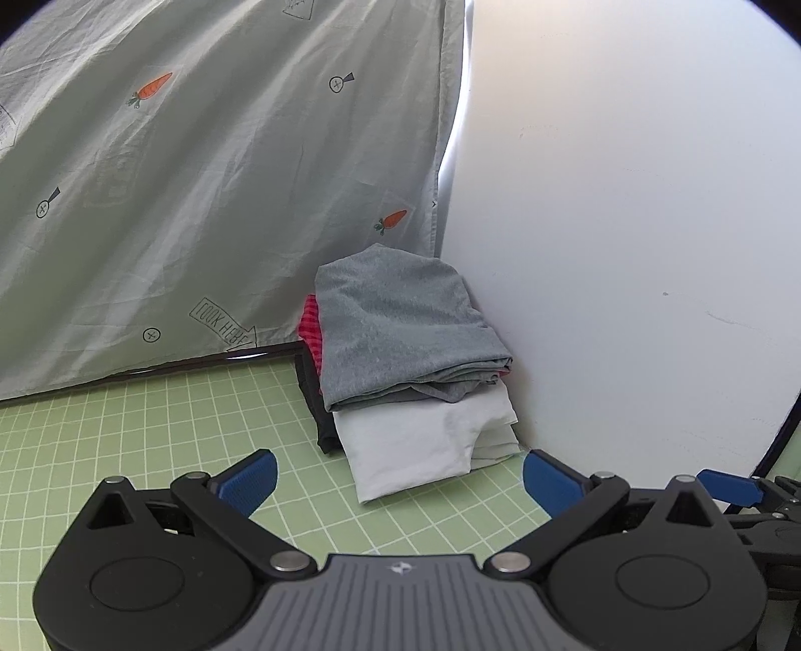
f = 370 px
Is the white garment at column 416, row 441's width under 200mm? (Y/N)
Y
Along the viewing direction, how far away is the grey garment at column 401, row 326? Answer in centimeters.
~48.2cm
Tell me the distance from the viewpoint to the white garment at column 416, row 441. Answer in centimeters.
~42.4cm
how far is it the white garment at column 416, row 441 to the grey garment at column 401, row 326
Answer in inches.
~5.9in
